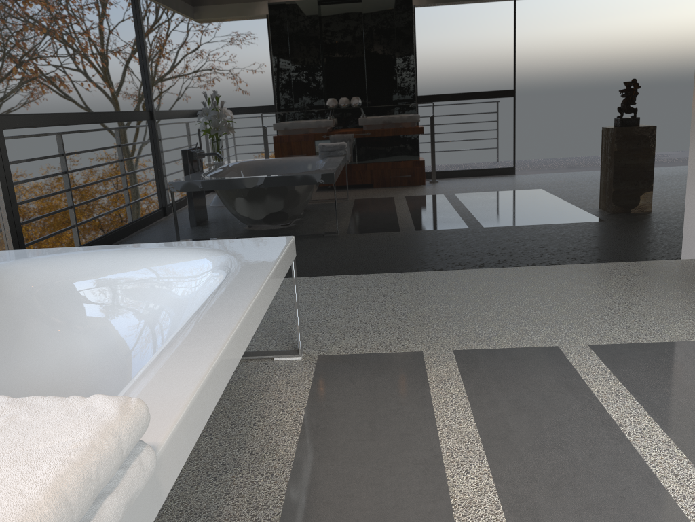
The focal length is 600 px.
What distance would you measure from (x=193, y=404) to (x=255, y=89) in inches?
105

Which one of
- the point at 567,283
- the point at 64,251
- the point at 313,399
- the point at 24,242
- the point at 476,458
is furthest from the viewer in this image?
the point at 24,242

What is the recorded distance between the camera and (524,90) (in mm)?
3368

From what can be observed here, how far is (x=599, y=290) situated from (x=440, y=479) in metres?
1.85

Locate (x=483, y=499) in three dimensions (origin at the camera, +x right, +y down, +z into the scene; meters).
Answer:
(0.35, 0.62, 1.54)

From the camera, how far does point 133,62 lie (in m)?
3.43

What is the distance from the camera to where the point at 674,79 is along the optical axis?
3.32 meters

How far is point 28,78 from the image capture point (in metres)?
3.48

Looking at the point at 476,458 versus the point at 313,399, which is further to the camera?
the point at 313,399

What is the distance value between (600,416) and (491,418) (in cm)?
34

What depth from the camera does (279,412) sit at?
2044 mm

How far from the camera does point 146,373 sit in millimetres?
1199

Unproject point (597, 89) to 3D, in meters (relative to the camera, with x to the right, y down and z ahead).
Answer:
(1.39, -0.92, 3.35)

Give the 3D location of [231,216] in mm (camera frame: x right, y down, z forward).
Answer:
(-696, -231, 3619)

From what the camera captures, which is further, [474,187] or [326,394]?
[474,187]

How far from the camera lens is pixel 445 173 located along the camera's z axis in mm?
3499

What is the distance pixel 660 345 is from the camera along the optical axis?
239 cm

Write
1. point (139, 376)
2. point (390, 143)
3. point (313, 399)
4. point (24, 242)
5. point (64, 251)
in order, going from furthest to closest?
point (24, 242) > point (390, 143) > point (64, 251) > point (313, 399) > point (139, 376)

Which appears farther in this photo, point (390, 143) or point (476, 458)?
point (390, 143)

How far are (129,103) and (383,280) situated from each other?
179cm

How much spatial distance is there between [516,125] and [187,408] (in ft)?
9.35

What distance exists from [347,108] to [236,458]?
221 cm

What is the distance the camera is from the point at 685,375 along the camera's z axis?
213 cm
